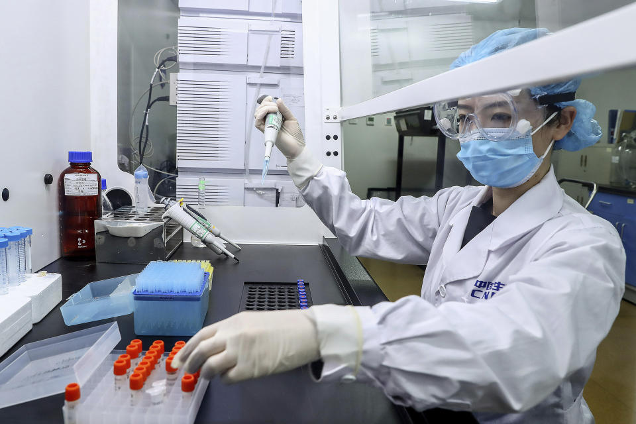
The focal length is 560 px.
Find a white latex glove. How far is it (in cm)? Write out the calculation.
Location: (252, 345)
Endpoints: (172, 360), (317, 334)
Size in the image = √((317 - 172)² + (360 - 334)²) = 147 px
Physical size ≈ 17.8 cm
Distance from the camera = focal length × physical size / size in the image = 560 × 17.8 / 147 = 67.8 cm
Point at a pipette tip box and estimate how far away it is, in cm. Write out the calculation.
Location: (171, 311)
Endpoints: (134, 319), (208, 303)
Size in the image = √((208 - 134)² + (319 - 303)²) = 76 px
Physical size ≈ 12.0 cm
Distance from the camera = focal length × physical size / size in the image = 560 × 12.0 / 76 = 88.4 cm
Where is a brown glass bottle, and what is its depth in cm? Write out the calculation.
Location: (79, 206)
Endpoints: (77, 256), (80, 152)
Size in the image = √((80 - 77)² + (256 - 152)²) = 104 px
Physical size ≈ 25.2 cm
Distance from the camera = focal length × physical size / size in the image = 560 × 25.2 / 104 = 135.7 cm
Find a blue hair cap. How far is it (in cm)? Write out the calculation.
Location: (583, 107)
Endpoints: (489, 36), (599, 139)
Size in the image = √((599 - 489)² + (139 - 36)²) = 151 px
Physical size ≈ 25.2 cm
Distance from the camera = focal length × physical size / size in the image = 560 × 25.2 / 151 = 93.5 cm
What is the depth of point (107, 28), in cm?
154.7
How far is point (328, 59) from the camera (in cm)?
164.5
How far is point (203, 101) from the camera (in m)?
1.636
